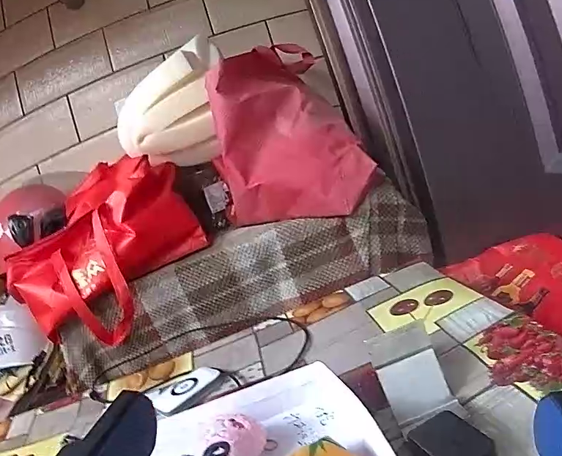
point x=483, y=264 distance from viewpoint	76 centimeters
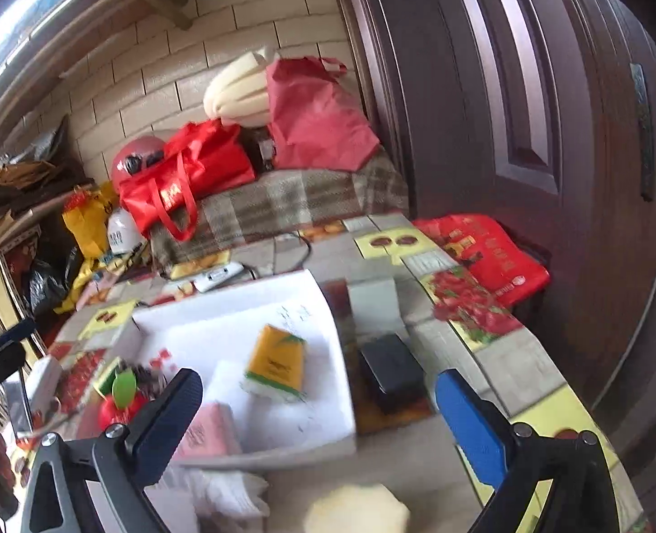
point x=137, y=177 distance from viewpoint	63 centimeters
